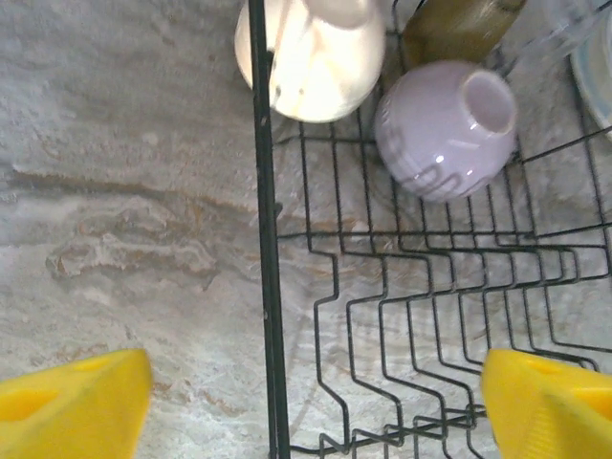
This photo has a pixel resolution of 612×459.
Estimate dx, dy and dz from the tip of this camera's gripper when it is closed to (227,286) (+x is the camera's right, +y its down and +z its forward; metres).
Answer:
(-0.062, 0.006, 0.179)

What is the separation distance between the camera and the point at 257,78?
0.596 ft

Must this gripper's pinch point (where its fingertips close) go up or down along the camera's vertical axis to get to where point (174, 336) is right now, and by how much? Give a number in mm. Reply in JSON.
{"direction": "down", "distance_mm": 37}

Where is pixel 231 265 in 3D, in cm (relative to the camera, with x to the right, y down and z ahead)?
(-5.8, 2.6, 27.6)

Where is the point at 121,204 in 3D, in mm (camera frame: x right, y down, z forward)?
(-130, -18, 257)

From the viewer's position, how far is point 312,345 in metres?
0.28

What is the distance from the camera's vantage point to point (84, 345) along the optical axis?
23.5cm

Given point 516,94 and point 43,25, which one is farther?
point 516,94

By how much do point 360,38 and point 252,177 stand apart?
124 mm

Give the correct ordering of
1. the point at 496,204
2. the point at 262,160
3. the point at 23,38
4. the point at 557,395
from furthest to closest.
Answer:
1. the point at 496,204
2. the point at 23,38
3. the point at 262,160
4. the point at 557,395

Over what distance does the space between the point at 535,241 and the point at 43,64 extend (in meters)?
0.45

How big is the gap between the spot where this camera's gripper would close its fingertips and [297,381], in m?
0.20

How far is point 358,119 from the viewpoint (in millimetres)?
334

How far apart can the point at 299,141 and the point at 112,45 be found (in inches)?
6.13

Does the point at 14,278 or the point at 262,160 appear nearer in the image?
the point at 262,160

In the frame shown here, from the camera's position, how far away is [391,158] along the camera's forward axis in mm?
292

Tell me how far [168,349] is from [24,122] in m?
0.18

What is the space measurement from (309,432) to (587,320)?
31.9 centimetres

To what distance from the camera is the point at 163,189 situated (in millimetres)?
269

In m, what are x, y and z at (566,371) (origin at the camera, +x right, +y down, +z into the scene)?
(0.052, 0.029, 0.076)

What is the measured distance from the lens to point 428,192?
0.971 feet

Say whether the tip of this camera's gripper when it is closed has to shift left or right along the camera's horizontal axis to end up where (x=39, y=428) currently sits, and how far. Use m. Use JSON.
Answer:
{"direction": "left", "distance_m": 0.044}

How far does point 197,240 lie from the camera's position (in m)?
0.27

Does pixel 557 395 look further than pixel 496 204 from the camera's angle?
No

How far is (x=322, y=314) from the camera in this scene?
29.3 cm

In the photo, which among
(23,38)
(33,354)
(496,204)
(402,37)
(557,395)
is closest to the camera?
(557,395)

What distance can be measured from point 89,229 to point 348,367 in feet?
0.69
